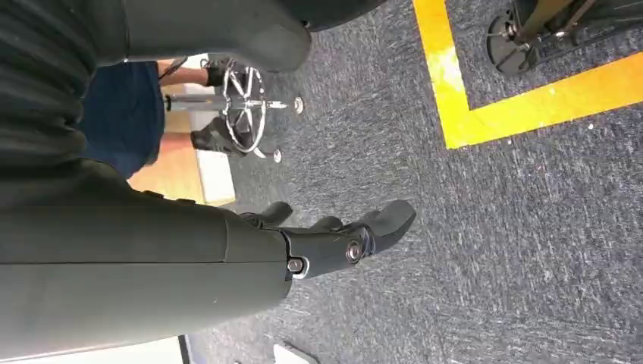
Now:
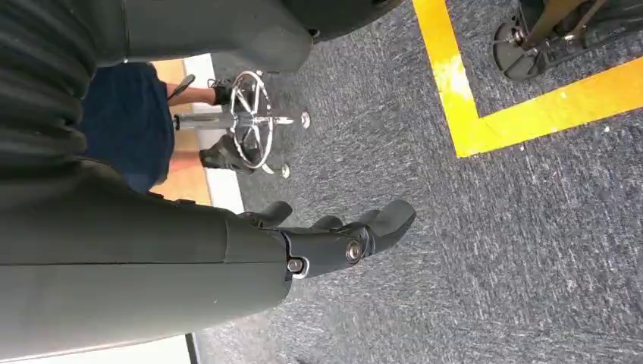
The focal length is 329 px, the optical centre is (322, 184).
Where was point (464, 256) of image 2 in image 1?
[449, 245]
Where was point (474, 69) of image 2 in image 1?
[467, 61]
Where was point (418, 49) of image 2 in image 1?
[413, 38]
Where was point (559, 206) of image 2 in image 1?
[542, 200]
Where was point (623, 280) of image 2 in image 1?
[596, 272]
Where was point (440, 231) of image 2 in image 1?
[426, 220]
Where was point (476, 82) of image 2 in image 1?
[468, 74]
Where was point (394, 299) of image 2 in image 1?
[380, 285]
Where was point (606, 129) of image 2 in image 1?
[590, 126]
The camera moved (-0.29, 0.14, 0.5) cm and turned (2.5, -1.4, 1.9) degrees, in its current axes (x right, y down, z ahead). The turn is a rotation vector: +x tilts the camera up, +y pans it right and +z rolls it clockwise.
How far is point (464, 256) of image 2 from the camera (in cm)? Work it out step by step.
Match in image 1: (449, 245)
Lens distortion: small
Corrected for the turn = (449, 245) rotated by (-2.5, 1.4, -1.9) degrees = (462, 256)
Disparity in x = 462 - 464 = -2 px, too small to triangulate
Depth by eye ≈ 51.8 cm
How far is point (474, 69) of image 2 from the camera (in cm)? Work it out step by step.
Match in image 1: (467, 61)
Lens distortion: small
Corrected for the turn = (467, 61) rotated by (-2.5, 1.4, -1.9) degrees = (470, 71)
Disparity in x = 470 - 474 = -4 px, too small to triangulate
Depth by eye ≈ 46.3 cm
